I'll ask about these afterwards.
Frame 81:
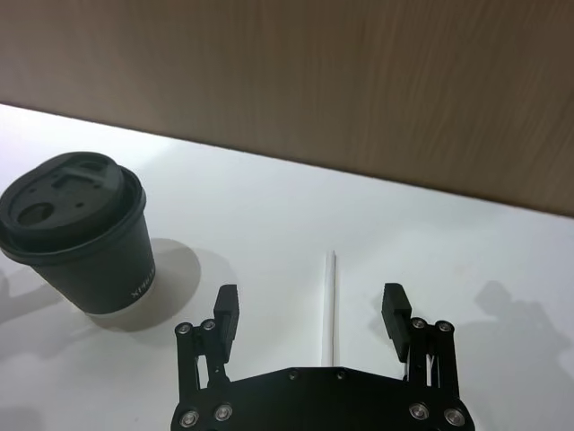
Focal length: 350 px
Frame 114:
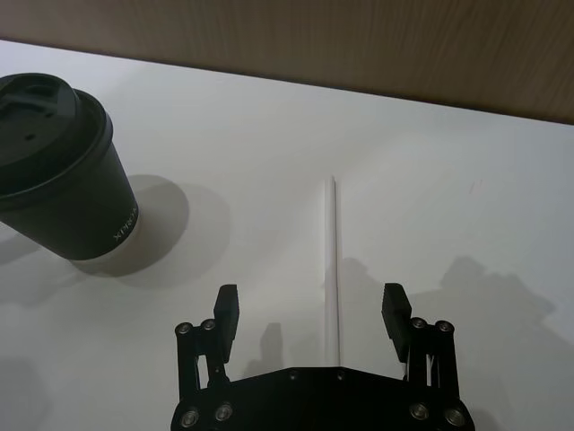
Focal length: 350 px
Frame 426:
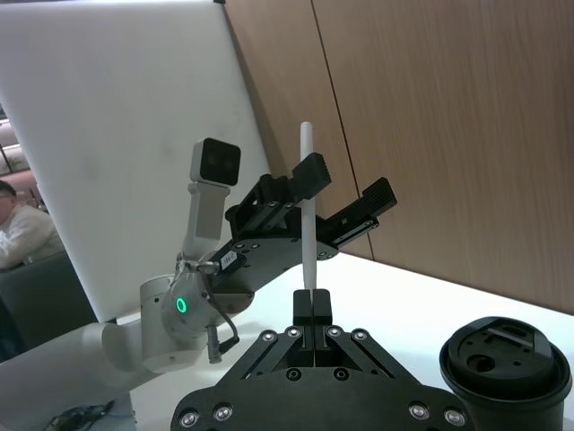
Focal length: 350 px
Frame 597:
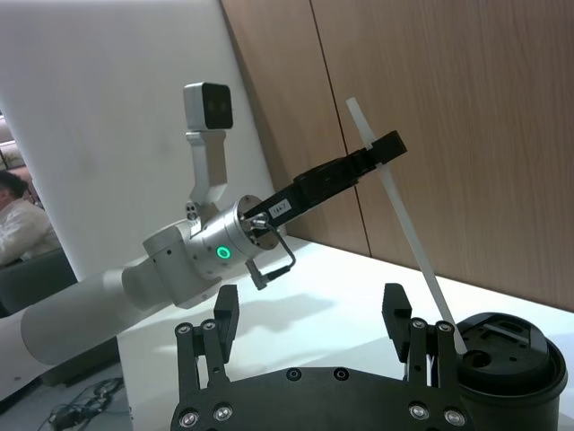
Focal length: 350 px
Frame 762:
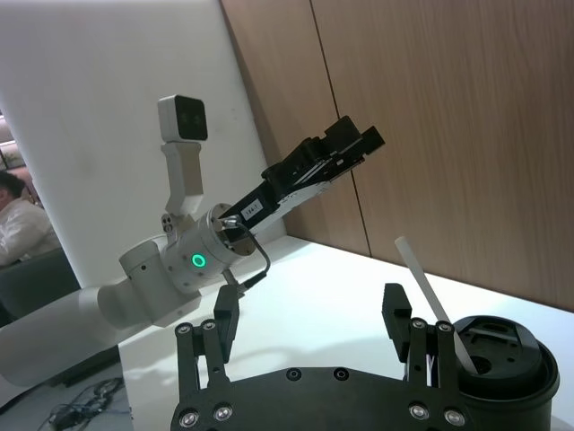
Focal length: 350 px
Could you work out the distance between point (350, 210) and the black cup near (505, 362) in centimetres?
approx 51.0 centimetres

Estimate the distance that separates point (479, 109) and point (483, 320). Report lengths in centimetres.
Straight line: 26.9 centimetres.

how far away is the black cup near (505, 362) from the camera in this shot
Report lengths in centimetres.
About 25.7 centimetres from the camera.

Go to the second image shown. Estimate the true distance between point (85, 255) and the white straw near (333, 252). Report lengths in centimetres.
Roughly 17.1 centimetres.

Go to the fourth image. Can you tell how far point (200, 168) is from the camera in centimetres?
Around 33.2 centimetres.

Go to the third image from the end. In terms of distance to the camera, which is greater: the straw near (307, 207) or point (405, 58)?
Point (405, 58), I'd say.

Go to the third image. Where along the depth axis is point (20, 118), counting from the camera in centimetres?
Estimated at 69.4 centimetres.

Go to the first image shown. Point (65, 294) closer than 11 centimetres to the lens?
No.

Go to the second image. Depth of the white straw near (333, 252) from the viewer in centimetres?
Somewhere near 25.6 centimetres.

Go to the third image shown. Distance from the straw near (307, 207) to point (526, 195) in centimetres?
About 36.9 centimetres, straight-line.

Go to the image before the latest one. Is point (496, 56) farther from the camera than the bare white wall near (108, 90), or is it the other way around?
The bare white wall near (108, 90) is further.

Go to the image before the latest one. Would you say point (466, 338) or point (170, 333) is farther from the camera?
Point (170, 333) is further.

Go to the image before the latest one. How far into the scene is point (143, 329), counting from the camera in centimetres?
About 70.3 centimetres from the camera.

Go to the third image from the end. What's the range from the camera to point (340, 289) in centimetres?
65.8 centimetres or so.

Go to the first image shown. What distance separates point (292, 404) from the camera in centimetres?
It's roughly 10.3 centimetres from the lens.

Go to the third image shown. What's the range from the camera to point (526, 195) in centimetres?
Its depth is about 42.9 centimetres.

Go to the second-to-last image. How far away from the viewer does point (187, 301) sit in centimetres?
Looks like 37.1 centimetres.

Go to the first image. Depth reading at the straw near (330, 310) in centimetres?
28.2 centimetres, roughly.

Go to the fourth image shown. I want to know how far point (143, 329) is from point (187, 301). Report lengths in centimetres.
Close to 40.4 centimetres.

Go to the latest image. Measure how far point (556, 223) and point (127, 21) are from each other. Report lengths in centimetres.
About 88.2 centimetres, straight-line.

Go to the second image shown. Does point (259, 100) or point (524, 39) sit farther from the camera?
It would be point (259, 100).

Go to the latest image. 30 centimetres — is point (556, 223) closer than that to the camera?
No.

